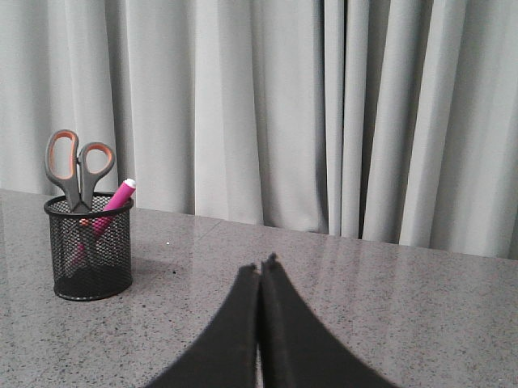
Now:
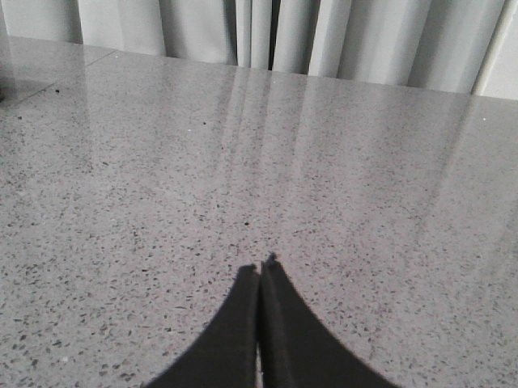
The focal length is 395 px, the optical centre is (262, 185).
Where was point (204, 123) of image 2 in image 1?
hidden
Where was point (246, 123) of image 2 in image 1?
[341, 311]
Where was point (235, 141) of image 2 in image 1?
hidden
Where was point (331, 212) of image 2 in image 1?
out of view
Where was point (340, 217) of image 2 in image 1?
out of view
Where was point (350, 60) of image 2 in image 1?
[443, 229]
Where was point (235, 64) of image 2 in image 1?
[326, 232]
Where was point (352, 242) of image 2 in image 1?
out of view
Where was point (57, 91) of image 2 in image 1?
[174, 272]
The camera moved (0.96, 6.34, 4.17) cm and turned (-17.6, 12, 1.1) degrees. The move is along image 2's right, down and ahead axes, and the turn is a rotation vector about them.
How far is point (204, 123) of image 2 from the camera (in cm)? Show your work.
Match in image 1: hidden, so can't triangulate
Depth by eye ≈ 40.6 cm
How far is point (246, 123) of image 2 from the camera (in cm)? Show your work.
Match in image 1: (341, 311)
Lens distortion: small
With the camera's turn undone = (341, 311) rotated by (17.6, -12, -1.1) degrees = (256, 183)
Shift in y = 183 - 123 = 60 px
Pixels from centre = 183 - 185 = -2 px
Depth = (focal length · move down - pixels from centre · move ahead) / shift = (395 · 6.34 - (-2) · 4.17) / 60 = (2504.3 - (-8.34)) / 60 = 2512.64 / 60 = 41.9 cm
